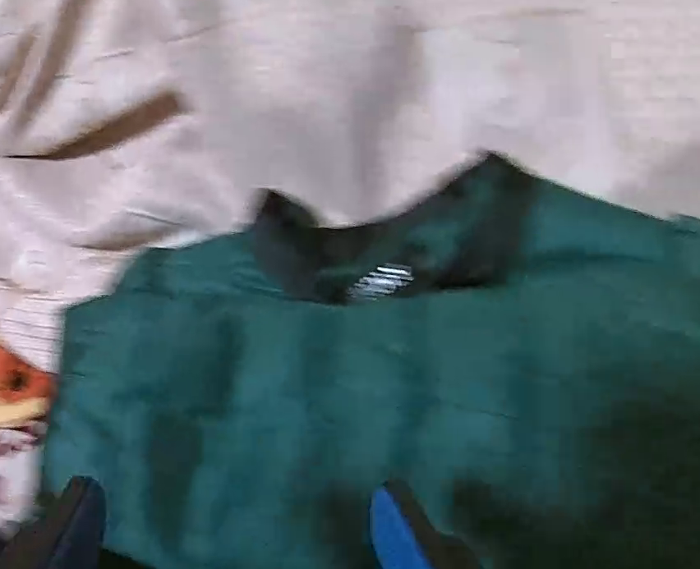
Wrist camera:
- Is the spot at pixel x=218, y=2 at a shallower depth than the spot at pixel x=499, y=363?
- no
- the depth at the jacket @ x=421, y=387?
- ~20.1 centimetres
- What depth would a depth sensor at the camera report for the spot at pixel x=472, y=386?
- ~19.4 centimetres
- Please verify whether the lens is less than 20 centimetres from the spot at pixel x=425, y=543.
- yes
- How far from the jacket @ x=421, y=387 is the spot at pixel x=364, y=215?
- ~13.2 centimetres
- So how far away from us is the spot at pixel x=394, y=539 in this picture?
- ~10.0 centimetres
